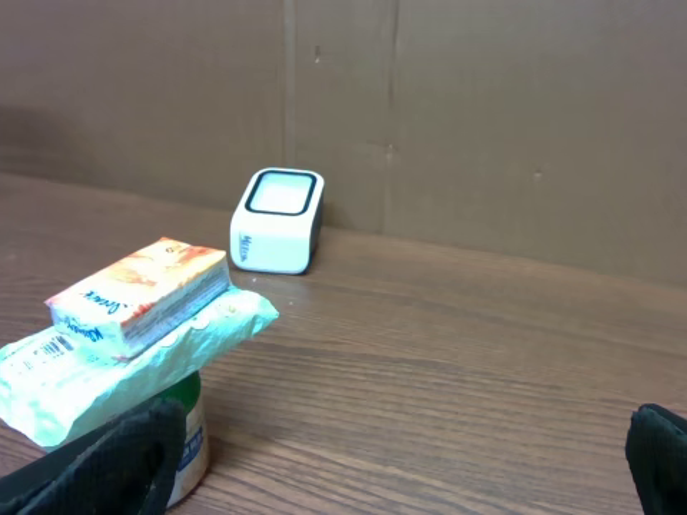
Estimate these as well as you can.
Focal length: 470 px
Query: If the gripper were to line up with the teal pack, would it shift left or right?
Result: Looks like left.
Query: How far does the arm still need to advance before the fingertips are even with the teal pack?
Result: Something like 8.9 cm.
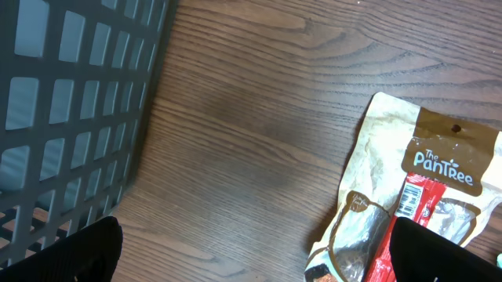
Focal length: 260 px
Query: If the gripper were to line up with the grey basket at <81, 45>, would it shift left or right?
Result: Looks like left.
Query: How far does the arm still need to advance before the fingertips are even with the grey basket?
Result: Something like 7.6 cm.
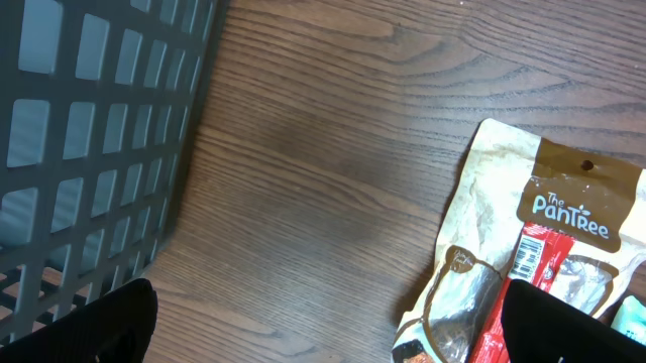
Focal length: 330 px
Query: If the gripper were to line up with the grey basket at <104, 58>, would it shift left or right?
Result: Looks like left.
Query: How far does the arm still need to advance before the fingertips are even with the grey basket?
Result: Something like 7.6 cm.
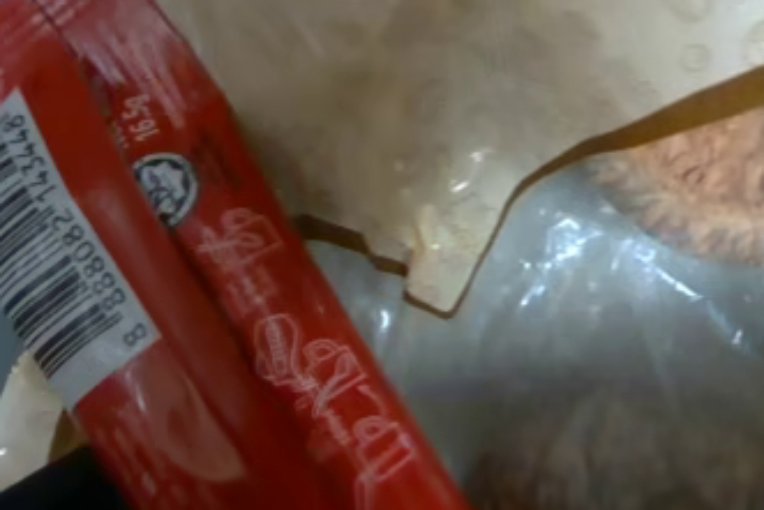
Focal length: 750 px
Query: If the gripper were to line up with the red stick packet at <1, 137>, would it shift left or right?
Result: Looks like left.
